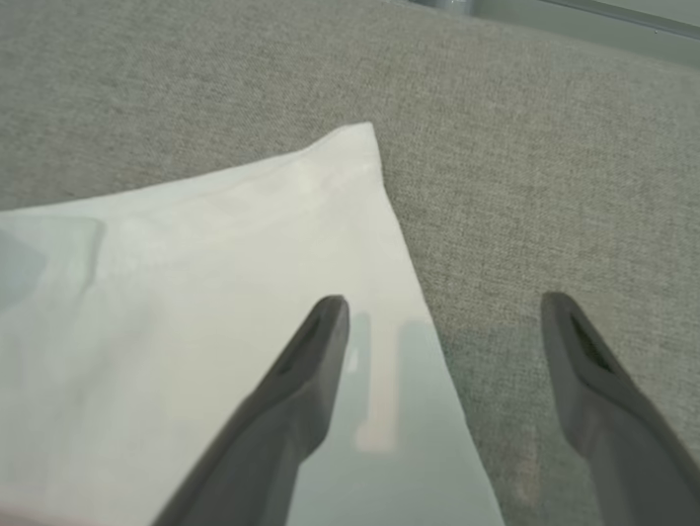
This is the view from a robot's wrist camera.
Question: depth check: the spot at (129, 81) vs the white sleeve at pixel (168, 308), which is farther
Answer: spot at (129, 81)

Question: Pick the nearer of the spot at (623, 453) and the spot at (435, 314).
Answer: spot at (623, 453)

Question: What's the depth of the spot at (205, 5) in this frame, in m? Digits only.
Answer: 0.167

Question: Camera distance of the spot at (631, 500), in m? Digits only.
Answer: 0.061

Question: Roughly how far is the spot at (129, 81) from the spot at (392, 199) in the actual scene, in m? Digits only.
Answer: 0.087

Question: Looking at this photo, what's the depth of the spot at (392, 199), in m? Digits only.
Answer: 0.139

